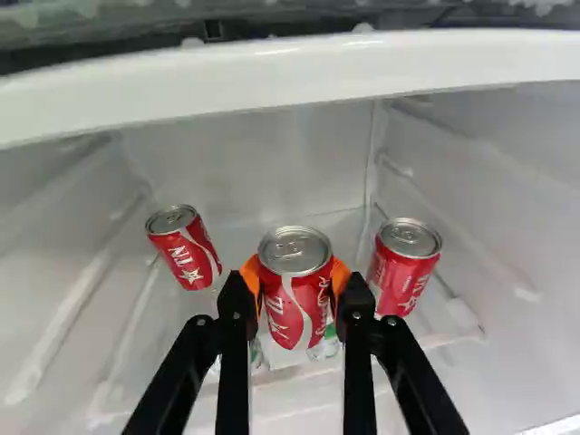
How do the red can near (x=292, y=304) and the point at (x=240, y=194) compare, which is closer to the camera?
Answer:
red can near (x=292, y=304)
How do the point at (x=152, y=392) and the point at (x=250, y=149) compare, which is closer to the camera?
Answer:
point at (x=152, y=392)
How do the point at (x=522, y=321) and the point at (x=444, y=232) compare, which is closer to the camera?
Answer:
point at (x=522, y=321)
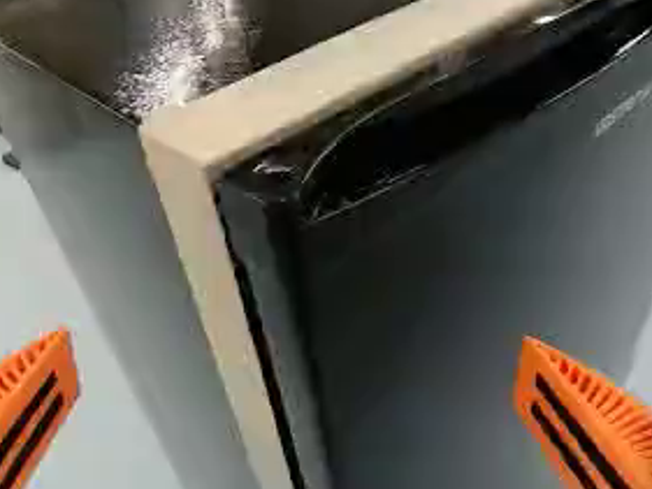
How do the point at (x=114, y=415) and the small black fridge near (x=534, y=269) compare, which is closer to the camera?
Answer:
small black fridge near (x=534, y=269)
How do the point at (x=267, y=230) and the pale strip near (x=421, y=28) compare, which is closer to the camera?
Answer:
point at (x=267, y=230)
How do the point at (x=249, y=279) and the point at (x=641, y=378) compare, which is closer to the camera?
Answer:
point at (x=249, y=279)
